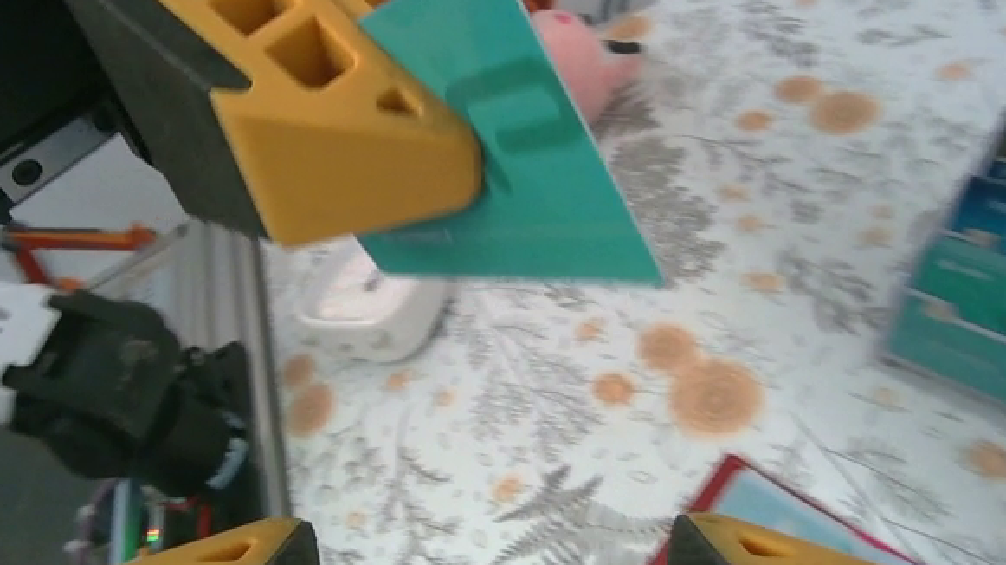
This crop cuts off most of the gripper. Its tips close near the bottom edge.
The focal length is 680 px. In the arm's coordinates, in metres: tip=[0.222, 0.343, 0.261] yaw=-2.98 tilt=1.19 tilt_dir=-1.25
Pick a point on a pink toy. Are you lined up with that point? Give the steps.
Pink toy: at (579, 47)
Going straight down, the gripper lands: below the image
Gap right in the image ≈ 0.000 m
Gap up in the image ≈ 0.406 m
Image right, in the arm's axes = (cos(yaw), sin(yaw)) = (cos(-2.98), sin(-2.98)) = (-0.987, -0.161)
Image up, in the arm's axes = (-sin(yaw), cos(yaw)) = (0.161, -0.987)
Move = gap right × image right + gap up × image up = 0.000 × (-0.987, -0.161) + 0.406 × (0.161, -0.987) = (0.065, -0.401) m
Goal = tip + move = (0.222, 0.343) + (0.065, -0.401) = (0.287, -0.058) m
Length of the move = √(0.065² + (-0.401)²) = 0.406 m
Lined up (within 0.02 m)? 0.406 ≥ 0.02, so no
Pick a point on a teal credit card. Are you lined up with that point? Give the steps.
Teal credit card: at (530, 175)
Going straight down, the gripper lands: below the image
Gap right in the image ≈ 0.014 m
Gap up in the image ≈ 0.049 m
Image right, in the arm's axes = (cos(yaw), sin(yaw)) = (cos(-2.98), sin(-2.98)) = (-0.987, -0.161)
Image up, in the arm's axes = (-sin(yaw), cos(yaw)) = (0.161, -0.987)
Move = gap right × image right + gap up × image up = 0.014 × (-0.987, -0.161) + 0.049 × (0.161, -0.987) = (-0.006, -0.051) m
Goal = tip + move = (0.222, 0.343) + (-0.006, -0.051) = (0.216, 0.292) m
Length of the move = √((-0.006)² + (-0.051)²) = 0.051 m
Lined up (within 0.02 m)? 0.051 ≥ 0.02, so no
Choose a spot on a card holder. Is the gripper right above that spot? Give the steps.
Card holder: at (994, 278)
Going straight down, the gripper lands: below the image
Gap right in the image ≈ 0.155 m
Gap up in the image ≈ 0.160 m
Image right, in the arm's axes = (cos(yaw), sin(yaw)) = (cos(-2.98), sin(-2.98)) = (-0.987, -0.161)
Image up, in the arm's axes = (-sin(yaw), cos(yaw)) = (0.161, -0.987)
Move = gap right × image right + gap up × image up = 0.155 × (-0.987, -0.161) + 0.160 × (0.161, -0.987) = (-0.127, -0.183) m
Goal = tip + move = (0.222, 0.343) + (-0.127, -0.183) = (0.095, 0.160) m
Length of the move = √((-0.127)² + (-0.183)²) = 0.223 m
Lined up (within 0.02 m)? 0.223 ≥ 0.02, so no
